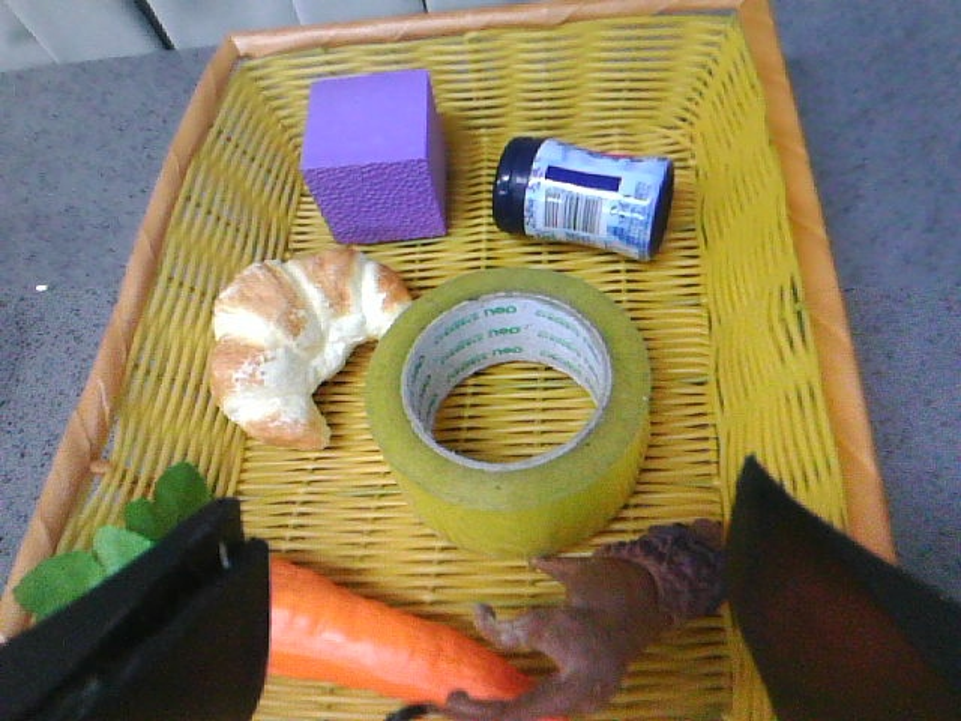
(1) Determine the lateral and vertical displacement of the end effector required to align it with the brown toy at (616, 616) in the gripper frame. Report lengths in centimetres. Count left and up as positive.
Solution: -4, -10
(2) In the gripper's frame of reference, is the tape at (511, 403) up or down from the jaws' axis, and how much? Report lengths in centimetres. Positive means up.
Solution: -7
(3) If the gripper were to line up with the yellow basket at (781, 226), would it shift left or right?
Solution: right
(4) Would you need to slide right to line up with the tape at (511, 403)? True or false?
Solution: True.
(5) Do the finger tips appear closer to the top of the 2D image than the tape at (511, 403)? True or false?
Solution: False.
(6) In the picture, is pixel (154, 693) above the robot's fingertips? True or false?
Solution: False.
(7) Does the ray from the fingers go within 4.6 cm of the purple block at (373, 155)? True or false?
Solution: False.
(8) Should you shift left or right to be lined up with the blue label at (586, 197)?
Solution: right
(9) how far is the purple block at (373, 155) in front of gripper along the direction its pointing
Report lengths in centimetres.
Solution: 25
